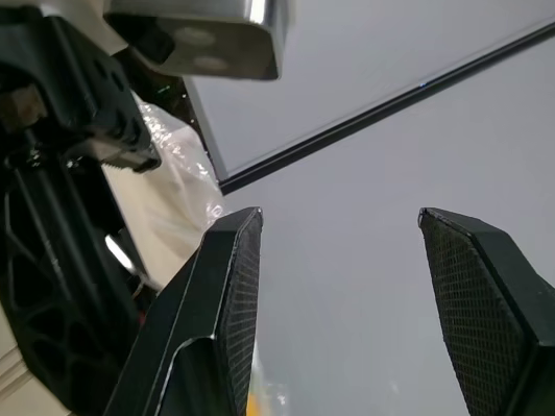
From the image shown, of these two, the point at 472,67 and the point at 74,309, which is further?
the point at 472,67

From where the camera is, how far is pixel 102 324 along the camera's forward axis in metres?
0.100

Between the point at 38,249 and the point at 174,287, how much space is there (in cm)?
4.9

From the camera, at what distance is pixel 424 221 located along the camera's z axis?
0.331 feet

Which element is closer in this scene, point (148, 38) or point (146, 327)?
point (146, 327)

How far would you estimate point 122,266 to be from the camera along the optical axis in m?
0.113

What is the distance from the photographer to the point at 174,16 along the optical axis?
9.5 centimetres

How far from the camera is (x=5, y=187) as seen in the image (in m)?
0.098

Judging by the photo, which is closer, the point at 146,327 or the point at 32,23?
the point at 146,327

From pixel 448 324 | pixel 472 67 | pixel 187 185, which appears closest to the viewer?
pixel 448 324

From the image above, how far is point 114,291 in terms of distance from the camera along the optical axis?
10.4cm

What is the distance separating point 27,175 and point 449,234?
0.098m

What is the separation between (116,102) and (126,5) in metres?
0.034

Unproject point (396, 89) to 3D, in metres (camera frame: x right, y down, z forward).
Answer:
(0.249, -0.247, 0.843)

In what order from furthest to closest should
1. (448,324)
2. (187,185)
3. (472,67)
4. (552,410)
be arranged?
(472,67)
(187,185)
(448,324)
(552,410)

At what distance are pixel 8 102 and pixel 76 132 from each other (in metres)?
0.016

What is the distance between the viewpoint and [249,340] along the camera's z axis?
0.082 m

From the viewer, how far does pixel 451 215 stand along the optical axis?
0.090 metres

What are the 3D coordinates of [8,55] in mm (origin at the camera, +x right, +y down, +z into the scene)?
(-61, -35, 92)

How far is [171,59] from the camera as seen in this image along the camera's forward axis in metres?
0.116

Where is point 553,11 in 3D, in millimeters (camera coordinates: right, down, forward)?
(553, -393, 799)

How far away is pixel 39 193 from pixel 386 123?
31.30 inches

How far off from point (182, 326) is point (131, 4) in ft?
0.251
